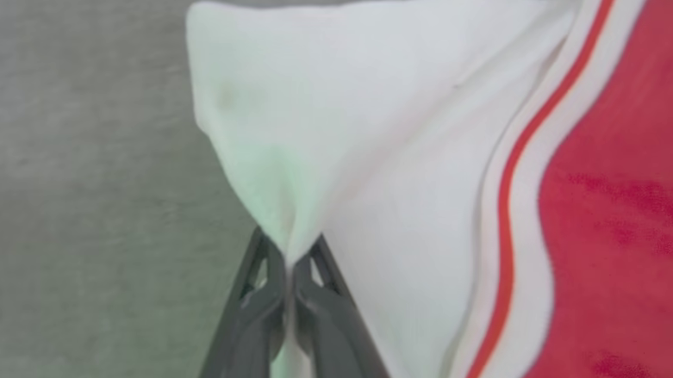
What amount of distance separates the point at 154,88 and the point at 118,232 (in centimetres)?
5.4

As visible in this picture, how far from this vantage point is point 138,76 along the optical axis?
15.0 cm

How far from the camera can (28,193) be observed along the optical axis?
0.466 ft

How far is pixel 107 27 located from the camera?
152 mm

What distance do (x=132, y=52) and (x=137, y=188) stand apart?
53mm

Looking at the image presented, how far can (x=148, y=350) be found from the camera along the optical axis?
14.0cm

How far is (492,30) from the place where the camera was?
0.520ft

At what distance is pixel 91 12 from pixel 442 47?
13.5 cm

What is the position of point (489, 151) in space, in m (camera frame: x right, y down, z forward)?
(0.051, -0.012, 0.147)

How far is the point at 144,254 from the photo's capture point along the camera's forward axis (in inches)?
5.63

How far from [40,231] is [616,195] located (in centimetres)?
20.3

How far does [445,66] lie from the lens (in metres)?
0.153

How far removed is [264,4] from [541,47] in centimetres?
10.3

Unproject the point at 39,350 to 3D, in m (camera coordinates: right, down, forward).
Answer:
(-0.103, 0.057, 0.137)

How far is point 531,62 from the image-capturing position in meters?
0.156

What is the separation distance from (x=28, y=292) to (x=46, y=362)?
0.083 ft

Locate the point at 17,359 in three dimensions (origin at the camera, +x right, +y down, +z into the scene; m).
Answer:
(-0.111, 0.060, 0.136)

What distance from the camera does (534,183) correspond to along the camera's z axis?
0.496 ft
